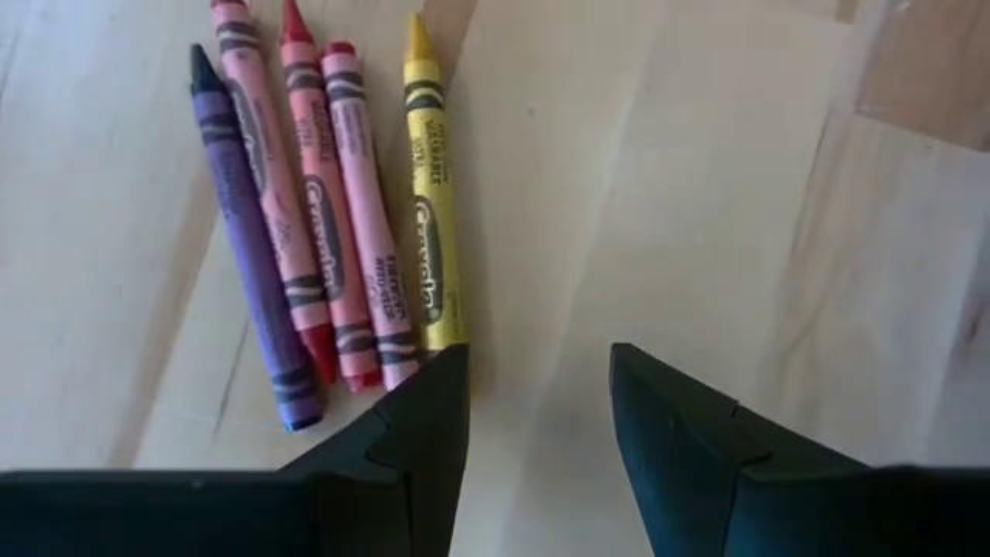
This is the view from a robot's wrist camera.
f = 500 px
Is the yellow crayon seen at (441, 307) situated within 5.6 centimetres of the tips of the gripper's fingers, straight-line? Write 1 for yes and 0 for no. Answer: 1
When the yellow crayon seen at (441, 307) is moved to the purple crayon seen at (283, 350), does it go right or left in the photo? Answer: left
Seen in this image, does the gripper lie left or right of the red-pink crayon seen at (238, 36)? Answer: right
If the gripper moves to the left, does it get farther from the pink crayon seen at (342, 70)? Write 1 for yes and 0 for no. Answer: 0
Determine whether a 1 centimetre forward translation of the gripper moves the fingertips beyond the point level with the pink crayon seen at (342, 70). Write 1 for yes and 0 for no. Answer: 0
Considering only the image's vertical axis, to reach the yellow crayon seen at (441, 307), which way does the pink crayon seen at (342, 70) need to move? Answer: down
